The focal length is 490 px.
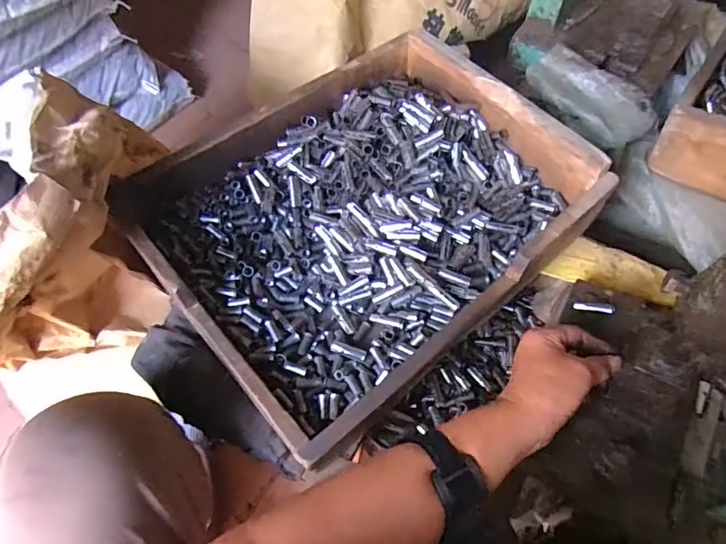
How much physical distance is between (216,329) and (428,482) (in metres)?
0.25

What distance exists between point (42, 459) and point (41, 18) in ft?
2.82

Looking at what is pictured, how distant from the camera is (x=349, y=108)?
60.8 cm

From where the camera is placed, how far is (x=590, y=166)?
0.52 metres

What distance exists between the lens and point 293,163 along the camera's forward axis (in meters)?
0.59

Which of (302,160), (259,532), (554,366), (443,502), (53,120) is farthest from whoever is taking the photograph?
(302,160)

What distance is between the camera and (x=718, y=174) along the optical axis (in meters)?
0.57

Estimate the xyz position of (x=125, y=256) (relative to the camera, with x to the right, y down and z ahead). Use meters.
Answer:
(-0.255, -0.017, 0.531)

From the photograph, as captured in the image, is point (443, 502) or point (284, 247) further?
point (284, 247)

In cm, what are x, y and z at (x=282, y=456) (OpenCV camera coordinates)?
(-7.9, 18.1, 48.4)

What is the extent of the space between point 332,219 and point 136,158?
0.31 metres

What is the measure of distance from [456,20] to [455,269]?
0.55 meters

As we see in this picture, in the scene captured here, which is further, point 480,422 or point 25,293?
point 25,293

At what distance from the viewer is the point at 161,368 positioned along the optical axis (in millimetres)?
532

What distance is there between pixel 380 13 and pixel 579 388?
28.78 inches

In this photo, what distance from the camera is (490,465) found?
1.141 ft

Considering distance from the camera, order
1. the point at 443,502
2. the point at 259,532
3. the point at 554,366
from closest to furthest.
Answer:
the point at 259,532
the point at 443,502
the point at 554,366

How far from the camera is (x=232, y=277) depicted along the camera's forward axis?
1.749 feet

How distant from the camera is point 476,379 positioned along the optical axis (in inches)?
23.01

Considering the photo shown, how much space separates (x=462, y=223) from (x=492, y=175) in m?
0.07

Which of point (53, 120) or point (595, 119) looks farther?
point (595, 119)

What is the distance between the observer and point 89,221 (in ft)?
1.49

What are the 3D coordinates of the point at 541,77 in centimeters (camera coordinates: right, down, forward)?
(24.2, -26.4, 64.7)
